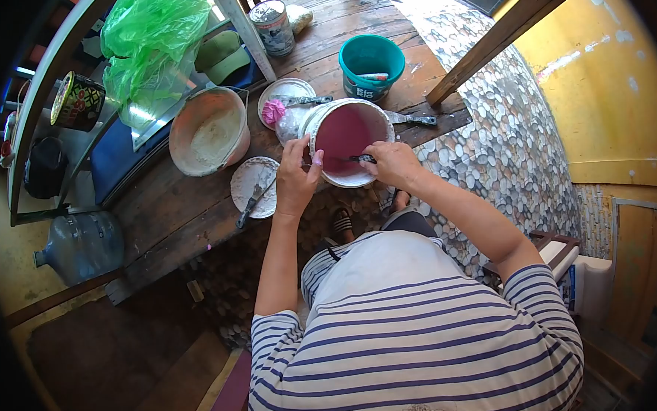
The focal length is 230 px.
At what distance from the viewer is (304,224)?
137.9 cm

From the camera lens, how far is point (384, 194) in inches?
53.52

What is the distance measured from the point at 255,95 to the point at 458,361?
2.514 feet

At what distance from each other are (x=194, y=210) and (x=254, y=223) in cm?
22.9

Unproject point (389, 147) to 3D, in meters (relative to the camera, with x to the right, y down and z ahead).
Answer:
(0.114, -0.109, 0.411)

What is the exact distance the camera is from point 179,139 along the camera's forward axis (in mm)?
529

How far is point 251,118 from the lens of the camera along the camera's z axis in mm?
644

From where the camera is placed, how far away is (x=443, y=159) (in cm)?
132.7

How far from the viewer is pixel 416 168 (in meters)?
0.381

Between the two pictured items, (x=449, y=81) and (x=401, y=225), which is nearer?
(x=449, y=81)

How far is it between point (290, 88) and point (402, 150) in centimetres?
43.1

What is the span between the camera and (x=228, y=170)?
25.89 inches

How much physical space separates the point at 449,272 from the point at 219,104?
0.685 metres

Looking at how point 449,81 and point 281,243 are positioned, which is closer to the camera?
point 281,243

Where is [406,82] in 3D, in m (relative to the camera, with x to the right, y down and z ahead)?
(0.248, -0.400, 0.635)

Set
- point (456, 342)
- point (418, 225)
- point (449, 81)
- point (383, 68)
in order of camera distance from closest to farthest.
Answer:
point (456, 342)
point (449, 81)
point (383, 68)
point (418, 225)

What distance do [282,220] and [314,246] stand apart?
975mm

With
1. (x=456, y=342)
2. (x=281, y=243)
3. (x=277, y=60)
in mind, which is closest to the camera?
(x=456, y=342)

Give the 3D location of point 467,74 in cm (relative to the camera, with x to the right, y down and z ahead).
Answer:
(32.7, -31.9, 40.5)

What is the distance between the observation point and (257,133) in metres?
0.652

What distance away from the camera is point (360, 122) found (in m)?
0.571

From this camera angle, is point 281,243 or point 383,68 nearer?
point 281,243

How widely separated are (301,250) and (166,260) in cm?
84.9
